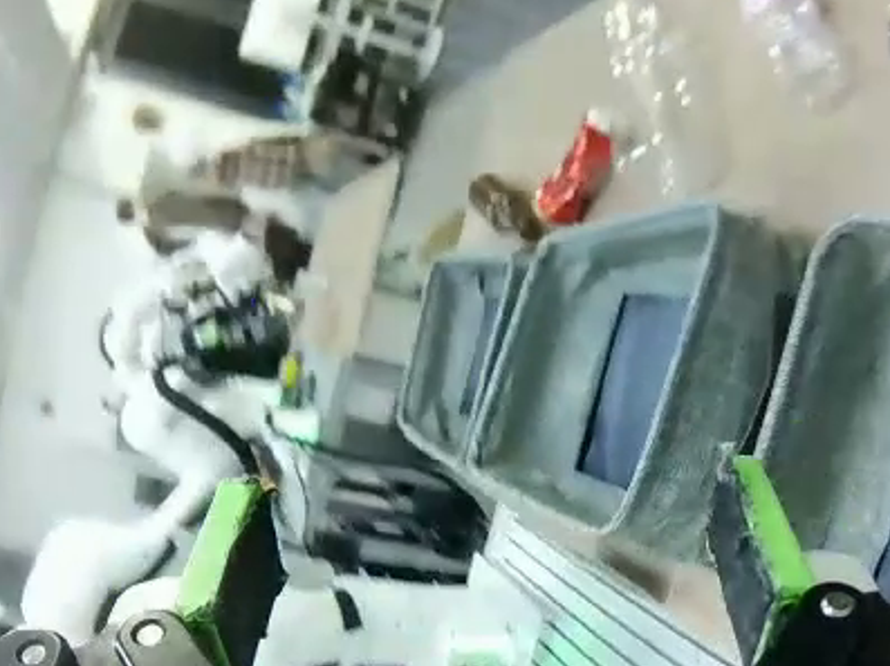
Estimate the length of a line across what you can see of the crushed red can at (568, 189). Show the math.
Actual size ≈ 11.7 cm
Endpoints: (547, 222), (609, 129)
Size in pixels = sqrt((609 - 547)^2 + (222 - 129)^2) = 112 px
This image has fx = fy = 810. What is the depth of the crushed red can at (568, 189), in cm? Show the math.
Distance = focal length * actual size / size in pixels = 810 * 11.7 / 112 = 84.6 cm
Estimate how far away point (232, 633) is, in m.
0.116
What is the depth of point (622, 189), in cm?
78.6
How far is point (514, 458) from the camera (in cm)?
71.6
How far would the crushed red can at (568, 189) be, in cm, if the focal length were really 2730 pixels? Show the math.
Distance = focal length * actual size / size in pixels = 2730 * 11.7 / 112 = 285.2 cm
